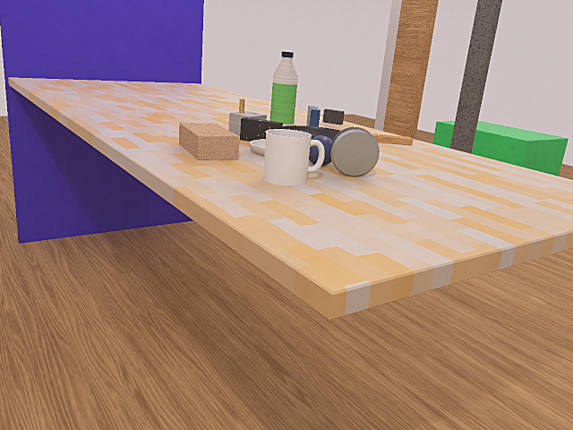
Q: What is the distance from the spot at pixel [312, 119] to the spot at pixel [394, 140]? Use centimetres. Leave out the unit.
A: 24.0
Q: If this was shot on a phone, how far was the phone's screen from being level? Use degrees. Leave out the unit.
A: 72
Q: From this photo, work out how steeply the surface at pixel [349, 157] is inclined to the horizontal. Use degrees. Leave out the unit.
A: 90
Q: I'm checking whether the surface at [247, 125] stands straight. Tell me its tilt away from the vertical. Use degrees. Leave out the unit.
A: 0
